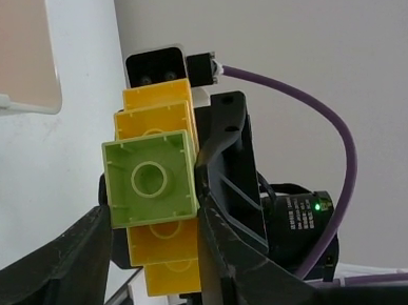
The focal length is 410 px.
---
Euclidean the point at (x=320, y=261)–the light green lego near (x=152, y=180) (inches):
7.7
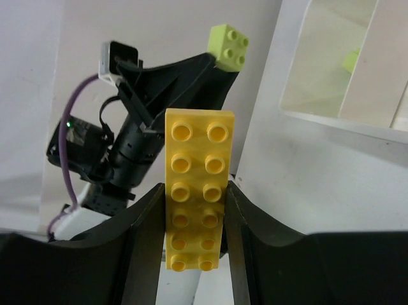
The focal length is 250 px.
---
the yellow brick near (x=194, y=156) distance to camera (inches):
4.9
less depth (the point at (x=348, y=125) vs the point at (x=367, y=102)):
point at (x=348, y=125)
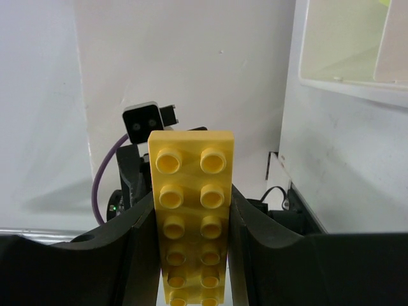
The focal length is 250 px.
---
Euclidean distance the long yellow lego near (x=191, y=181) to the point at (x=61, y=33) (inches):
30.6
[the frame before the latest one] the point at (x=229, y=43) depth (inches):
8.5
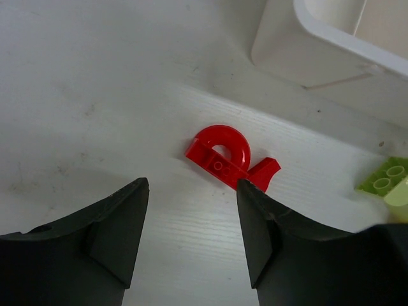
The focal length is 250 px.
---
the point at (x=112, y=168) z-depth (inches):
7.4
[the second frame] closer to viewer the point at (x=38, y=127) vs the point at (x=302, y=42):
point at (x=302, y=42)
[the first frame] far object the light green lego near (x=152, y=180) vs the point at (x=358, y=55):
point at (x=358, y=55)
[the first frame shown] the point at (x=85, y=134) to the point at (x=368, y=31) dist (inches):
19.9
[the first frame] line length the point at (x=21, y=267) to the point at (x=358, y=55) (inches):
28.8
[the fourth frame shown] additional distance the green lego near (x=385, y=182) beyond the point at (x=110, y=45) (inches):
1.1
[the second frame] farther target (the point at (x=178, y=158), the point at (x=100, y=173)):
point at (x=100, y=173)
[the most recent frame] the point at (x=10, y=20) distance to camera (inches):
6.6
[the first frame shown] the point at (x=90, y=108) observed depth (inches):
21.9
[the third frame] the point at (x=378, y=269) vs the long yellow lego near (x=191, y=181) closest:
point at (x=378, y=269)
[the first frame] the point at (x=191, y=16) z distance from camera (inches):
30.2
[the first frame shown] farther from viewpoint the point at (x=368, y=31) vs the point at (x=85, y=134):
point at (x=368, y=31)
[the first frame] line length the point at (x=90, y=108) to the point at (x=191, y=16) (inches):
12.3
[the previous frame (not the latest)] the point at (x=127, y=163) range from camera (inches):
9.5
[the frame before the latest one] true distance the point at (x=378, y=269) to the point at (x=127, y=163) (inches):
9.1
